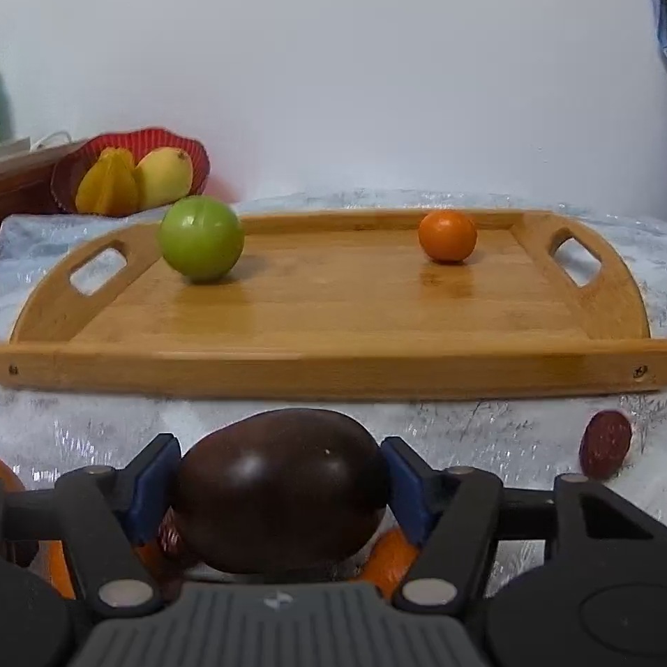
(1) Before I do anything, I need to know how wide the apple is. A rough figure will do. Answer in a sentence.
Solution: The real-world width of the apple is close to 6 cm.
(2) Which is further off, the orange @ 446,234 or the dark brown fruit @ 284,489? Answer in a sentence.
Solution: Comparing the dark brown fruit @ 284,489 and the orange @ 446,234, the more distant object is the orange.
